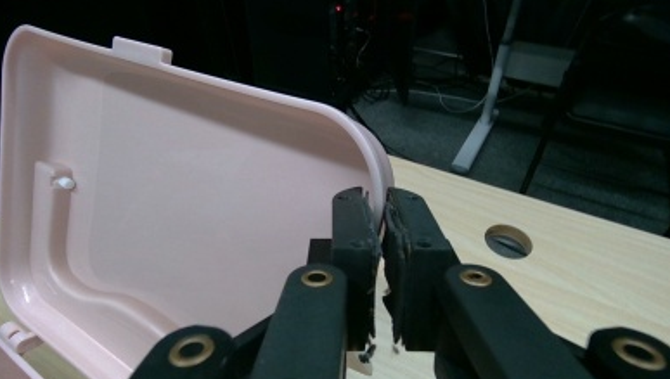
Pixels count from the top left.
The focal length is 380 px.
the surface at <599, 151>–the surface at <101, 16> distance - 1.933 m
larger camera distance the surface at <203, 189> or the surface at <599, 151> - the surface at <599, 151>
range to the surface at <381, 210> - 0.109 m
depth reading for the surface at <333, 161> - 0.143 m
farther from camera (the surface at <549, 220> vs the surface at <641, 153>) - the surface at <641, 153>
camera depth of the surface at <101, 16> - 1.185 m
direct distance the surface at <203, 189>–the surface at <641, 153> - 1.931 m
